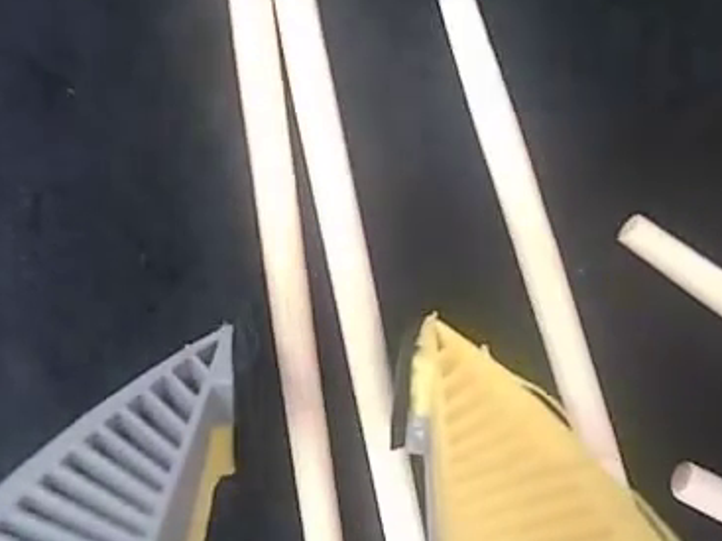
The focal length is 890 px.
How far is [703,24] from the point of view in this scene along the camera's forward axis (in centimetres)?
11.8

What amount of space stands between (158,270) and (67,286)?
1.3 centimetres

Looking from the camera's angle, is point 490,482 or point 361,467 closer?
point 490,482

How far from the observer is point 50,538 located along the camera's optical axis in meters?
0.090

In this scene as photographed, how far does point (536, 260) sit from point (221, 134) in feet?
0.154

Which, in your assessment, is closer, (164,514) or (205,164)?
(164,514)

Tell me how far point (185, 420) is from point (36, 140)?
0.148ft

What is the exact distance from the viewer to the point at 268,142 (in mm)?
122

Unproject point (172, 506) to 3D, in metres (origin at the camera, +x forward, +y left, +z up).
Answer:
(0.096, 0.020, -0.025)

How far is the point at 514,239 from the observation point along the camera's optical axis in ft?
0.410

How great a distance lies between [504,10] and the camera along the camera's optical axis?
118 millimetres

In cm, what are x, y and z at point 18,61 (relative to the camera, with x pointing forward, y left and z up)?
(12.0, 4.7, 2.8)

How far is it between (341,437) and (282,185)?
0.038 metres

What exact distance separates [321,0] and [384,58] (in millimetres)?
11

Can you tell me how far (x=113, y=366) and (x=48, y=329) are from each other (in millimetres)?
11

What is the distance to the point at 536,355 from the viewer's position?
0.424 ft

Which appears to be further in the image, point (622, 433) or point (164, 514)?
point (622, 433)

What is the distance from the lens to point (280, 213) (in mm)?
124

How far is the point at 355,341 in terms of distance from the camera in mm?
128

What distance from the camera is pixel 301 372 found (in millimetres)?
129

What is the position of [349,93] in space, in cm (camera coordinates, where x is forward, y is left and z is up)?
(12.1, 0.2, 2.4)
